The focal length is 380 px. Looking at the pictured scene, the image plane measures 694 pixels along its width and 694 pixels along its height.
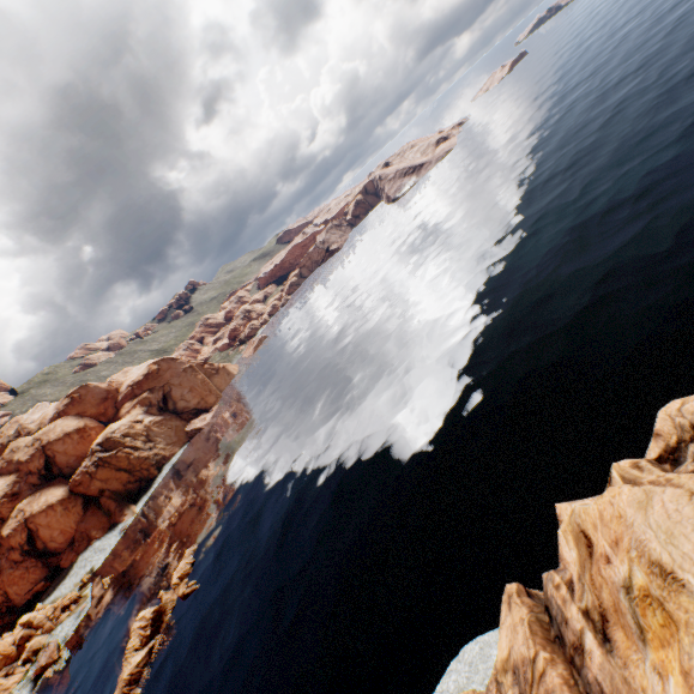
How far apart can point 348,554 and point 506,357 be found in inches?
878

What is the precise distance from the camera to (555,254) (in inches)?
1640

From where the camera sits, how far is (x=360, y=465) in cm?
4018

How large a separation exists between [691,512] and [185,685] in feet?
148

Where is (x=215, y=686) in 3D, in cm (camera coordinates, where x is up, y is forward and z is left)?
(-2820, 3312, 1089)

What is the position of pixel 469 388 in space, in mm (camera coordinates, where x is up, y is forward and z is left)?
(-3945, 36269, -11711)

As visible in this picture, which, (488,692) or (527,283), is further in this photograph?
(527,283)

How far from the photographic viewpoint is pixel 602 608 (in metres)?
8.04

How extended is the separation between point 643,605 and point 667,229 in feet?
123

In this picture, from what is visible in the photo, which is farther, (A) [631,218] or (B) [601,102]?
(B) [601,102]

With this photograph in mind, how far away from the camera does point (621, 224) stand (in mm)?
37158

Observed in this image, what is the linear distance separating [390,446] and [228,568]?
23.8m

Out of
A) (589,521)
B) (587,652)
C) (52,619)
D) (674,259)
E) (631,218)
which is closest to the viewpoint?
(587,652)

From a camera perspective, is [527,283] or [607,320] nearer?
[607,320]

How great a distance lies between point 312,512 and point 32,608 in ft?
273

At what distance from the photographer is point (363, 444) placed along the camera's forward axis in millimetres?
42523

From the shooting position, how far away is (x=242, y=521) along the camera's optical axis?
49641mm

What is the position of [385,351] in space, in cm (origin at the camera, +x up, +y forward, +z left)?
(-62, 5511, -564)

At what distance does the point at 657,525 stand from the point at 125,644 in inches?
2481

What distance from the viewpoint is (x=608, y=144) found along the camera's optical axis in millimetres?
51230

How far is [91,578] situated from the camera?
76.6 metres

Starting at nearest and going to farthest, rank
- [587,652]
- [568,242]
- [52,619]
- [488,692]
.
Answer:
[587,652], [488,692], [568,242], [52,619]

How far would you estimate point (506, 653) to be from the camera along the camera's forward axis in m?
11.1
